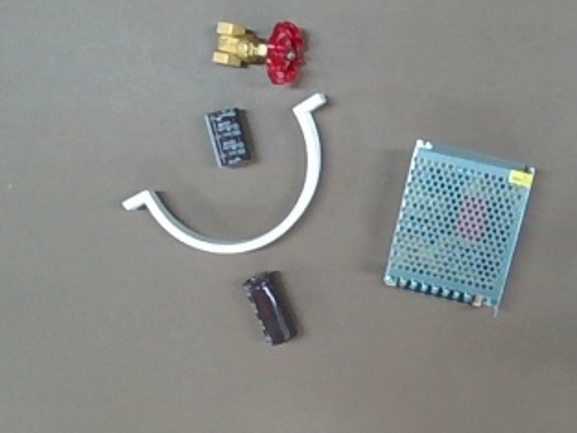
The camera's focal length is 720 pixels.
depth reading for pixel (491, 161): 606 millimeters
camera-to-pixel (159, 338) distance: 680 millimeters
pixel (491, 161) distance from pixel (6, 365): 494 millimeters
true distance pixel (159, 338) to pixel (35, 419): 152 millimeters
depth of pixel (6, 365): 710 millimeters
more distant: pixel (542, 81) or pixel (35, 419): pixel (35, 419)
